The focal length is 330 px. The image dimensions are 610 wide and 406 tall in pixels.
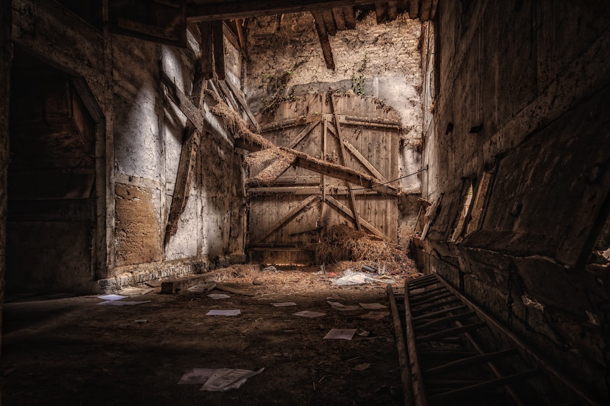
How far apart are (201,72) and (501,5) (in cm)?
648

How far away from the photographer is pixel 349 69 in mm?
10430

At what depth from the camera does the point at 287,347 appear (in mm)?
2914

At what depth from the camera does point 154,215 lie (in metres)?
6.08

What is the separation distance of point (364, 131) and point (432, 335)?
7.99 metres

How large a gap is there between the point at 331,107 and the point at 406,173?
10.0ft

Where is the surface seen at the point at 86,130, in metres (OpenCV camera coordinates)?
(-3.36, -1.11, 5.00)

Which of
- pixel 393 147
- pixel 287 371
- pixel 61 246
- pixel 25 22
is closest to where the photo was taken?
pixel 287 371

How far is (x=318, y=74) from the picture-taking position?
35.1 ft

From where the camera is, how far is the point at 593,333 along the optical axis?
1258 millimetres

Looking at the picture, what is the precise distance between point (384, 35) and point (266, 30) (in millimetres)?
4020

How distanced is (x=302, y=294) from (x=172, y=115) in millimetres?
4532

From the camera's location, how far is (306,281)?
22.5 feet

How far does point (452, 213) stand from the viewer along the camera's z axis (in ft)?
12.9

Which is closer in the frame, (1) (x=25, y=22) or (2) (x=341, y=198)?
(1) (x=25, y=22)

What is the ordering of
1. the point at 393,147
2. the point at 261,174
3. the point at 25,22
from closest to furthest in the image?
1. the point at 25,22
2. the point at 261,174
3. the point at 393,147

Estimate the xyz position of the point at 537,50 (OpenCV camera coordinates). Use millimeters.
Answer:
(1555, -1018, 2178)

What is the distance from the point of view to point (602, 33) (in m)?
1.46

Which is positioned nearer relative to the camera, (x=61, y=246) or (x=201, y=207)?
(x=61, y=246)

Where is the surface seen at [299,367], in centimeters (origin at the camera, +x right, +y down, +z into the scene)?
(-4, 125, 247)

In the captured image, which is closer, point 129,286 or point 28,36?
point 28,36

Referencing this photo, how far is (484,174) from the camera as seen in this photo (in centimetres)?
312

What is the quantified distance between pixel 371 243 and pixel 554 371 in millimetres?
7367
